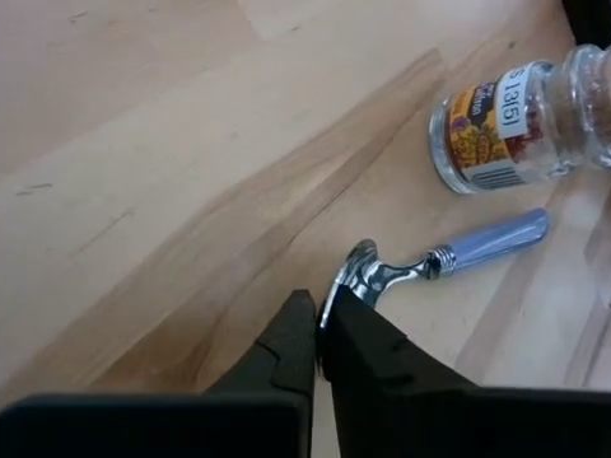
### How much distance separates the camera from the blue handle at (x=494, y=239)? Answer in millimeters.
172 mm.

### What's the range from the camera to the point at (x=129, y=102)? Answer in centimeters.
9.4 cm.

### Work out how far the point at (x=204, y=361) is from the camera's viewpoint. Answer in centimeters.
9.9 cm.

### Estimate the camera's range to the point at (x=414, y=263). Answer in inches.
5.9 in.

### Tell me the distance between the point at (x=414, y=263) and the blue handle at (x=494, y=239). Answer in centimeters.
4.5 cm.

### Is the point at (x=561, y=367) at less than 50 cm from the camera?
Yes.

